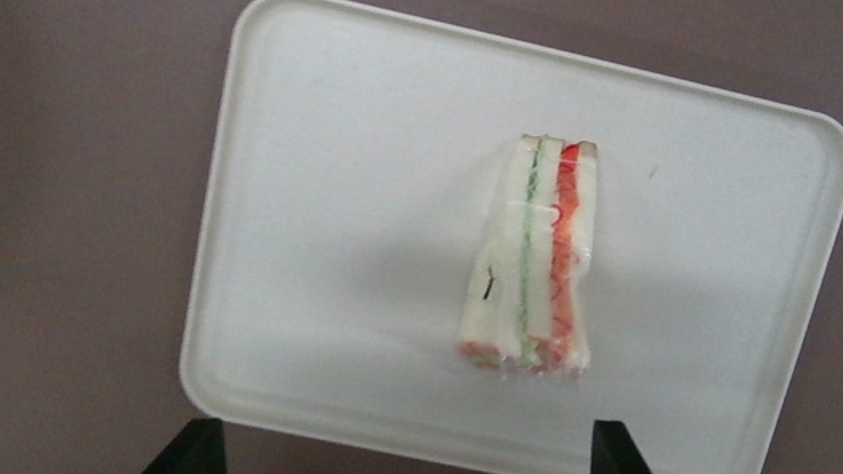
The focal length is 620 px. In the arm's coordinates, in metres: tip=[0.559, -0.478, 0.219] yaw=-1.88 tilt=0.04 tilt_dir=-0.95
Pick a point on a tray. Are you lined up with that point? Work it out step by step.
Tray: pixel (345, 157)
Where the gripper would land: (428, 266)
Error right in the image ≈ -0.049 m
Error up in the image ≈ 0.066 m
Image right, in the arm's axes = (cos(yaw), sin(yaw)) = (cos(-1.88), sin(-1.88)) = (-0.304, -0.953)
Image up, in the arm's axes = (-sin(yaw), cos(yaw)) = (0.953, -0.304)
Move = error right × image right + error up × image up = -0.049 × (-0.304, -0.953) + 0.066 × (0.953, -0.304) = (0.078, 0.027) m
Goal = tip + move = (0.559, -0.478) + (0.078, 0.027) = (0.637, -0.451) m
Length of the move = √(0.078² + 0.027²) = 0.083 m
Lined up (within 0.02 m)? 0.083 ≥ 0.02, so no
